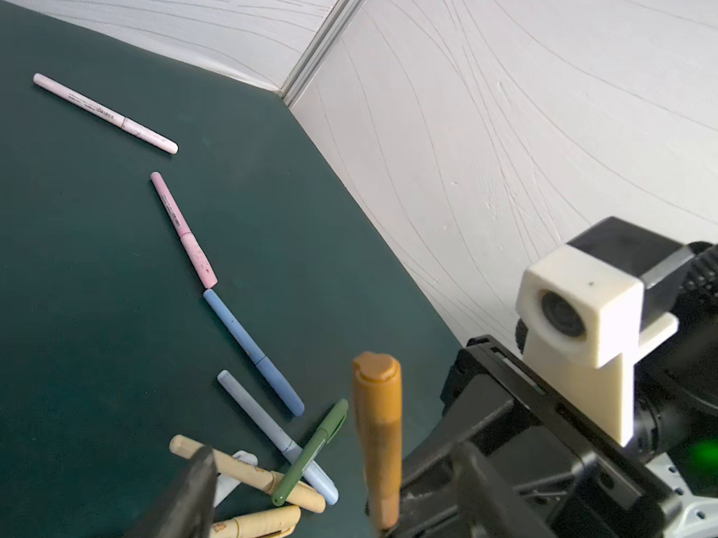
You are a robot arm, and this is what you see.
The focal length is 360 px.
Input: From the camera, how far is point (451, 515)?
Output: 14.7 centimeters
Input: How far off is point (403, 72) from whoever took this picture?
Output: 69.7 centimeters
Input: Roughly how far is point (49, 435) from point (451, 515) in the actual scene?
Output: 22.5 centimeters
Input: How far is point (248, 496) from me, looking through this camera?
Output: 26.1 centimeters
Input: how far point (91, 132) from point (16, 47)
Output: 11.0 centimeters
